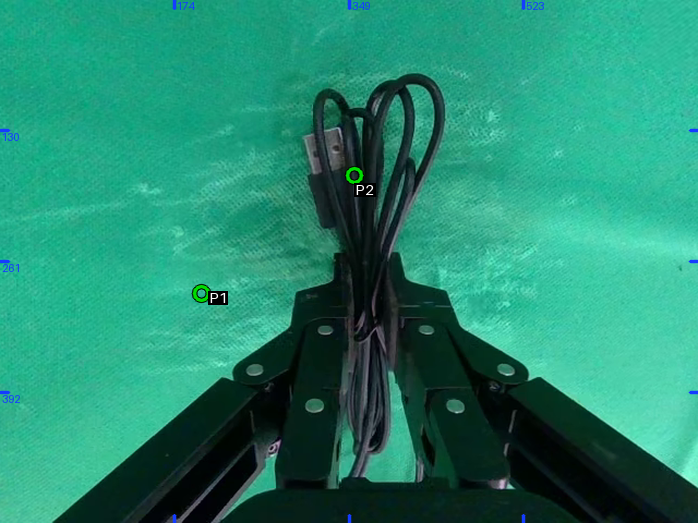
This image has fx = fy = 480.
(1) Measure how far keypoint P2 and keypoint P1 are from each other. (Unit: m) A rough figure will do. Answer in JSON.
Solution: {"answer_m": 0.07}
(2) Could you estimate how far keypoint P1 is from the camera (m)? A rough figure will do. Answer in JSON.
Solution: {"answer_m": 0.17}
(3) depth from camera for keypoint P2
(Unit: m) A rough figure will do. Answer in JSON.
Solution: {"answer_m": 0.15}
